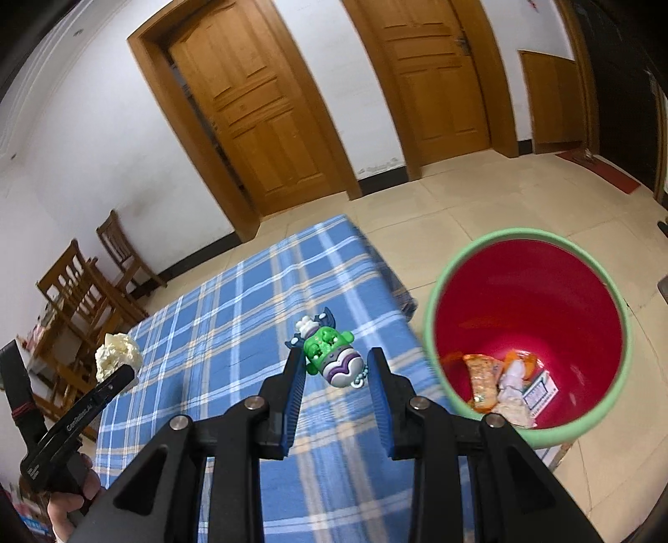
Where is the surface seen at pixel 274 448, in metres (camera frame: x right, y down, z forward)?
(-0.018, 0.046, 0.063)

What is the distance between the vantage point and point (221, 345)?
0.30 meters

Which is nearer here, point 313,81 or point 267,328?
point 267,328

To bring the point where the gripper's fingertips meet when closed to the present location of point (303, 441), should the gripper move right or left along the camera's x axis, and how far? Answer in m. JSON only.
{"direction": "left", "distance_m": 0.027}

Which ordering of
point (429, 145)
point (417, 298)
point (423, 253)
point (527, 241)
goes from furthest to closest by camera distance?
point (429, 145) → point (423, 253) → point (417, 298) → point (527, 241)

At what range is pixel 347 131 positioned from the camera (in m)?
1.39

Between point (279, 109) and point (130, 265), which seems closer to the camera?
point (279, 109)

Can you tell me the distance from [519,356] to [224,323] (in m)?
0.49

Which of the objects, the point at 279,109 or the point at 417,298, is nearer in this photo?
the point at 417,298

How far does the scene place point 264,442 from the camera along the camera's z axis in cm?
6.4

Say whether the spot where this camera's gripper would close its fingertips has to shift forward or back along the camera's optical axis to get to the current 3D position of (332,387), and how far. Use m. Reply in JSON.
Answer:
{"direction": "forward", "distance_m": 0.077}

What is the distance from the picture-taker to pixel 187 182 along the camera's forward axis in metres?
1.53

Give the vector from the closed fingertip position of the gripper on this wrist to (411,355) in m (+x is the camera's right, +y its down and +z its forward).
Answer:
(0.061, 0.017, 0.070)

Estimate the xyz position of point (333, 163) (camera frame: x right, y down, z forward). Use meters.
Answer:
(-0.012, -0.929, 1.726)

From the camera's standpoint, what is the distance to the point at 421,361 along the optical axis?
192mm

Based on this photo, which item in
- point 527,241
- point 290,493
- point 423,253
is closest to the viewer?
point 290,493

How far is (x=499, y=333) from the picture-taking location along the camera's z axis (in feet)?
1.23

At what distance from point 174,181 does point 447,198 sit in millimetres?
1877

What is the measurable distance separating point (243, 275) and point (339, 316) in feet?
0.70

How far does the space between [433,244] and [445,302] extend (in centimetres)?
93.3

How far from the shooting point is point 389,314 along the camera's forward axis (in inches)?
9.34

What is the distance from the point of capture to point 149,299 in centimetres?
208.2

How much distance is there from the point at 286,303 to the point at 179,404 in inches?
7.59

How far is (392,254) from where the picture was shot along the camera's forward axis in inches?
46.70

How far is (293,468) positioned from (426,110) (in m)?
2.07

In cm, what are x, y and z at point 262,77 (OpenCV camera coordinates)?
(-50.3, -147.4, 126.5)

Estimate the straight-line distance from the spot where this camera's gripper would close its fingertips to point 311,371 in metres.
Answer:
0.01
